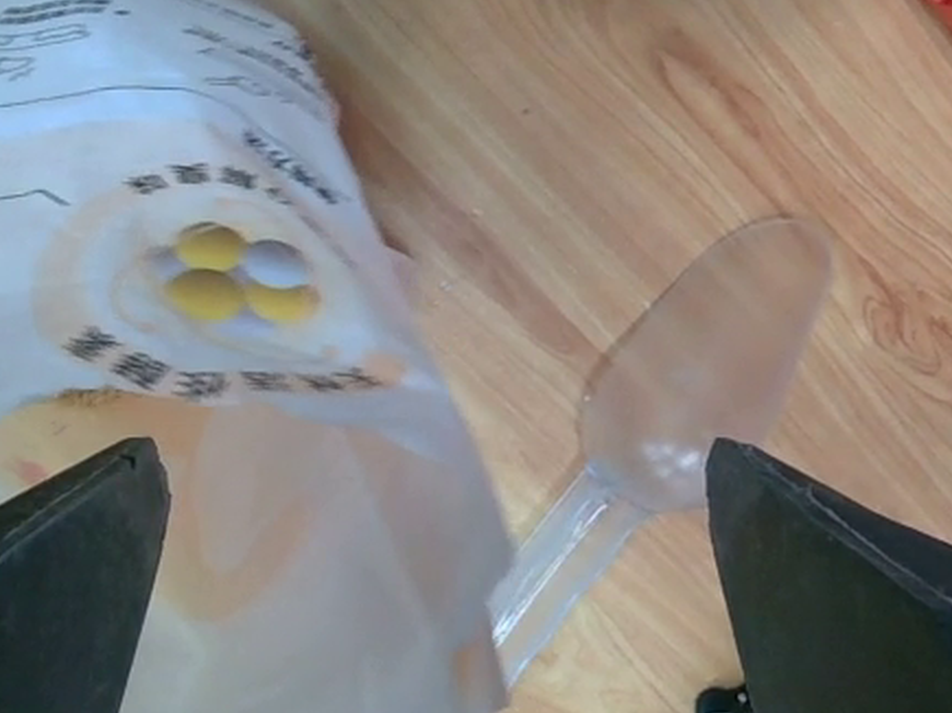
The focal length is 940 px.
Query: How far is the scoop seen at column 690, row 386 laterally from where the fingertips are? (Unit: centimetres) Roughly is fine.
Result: right: 10 centimetres
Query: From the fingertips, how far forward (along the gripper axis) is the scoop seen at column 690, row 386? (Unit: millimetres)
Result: 135 millimetres
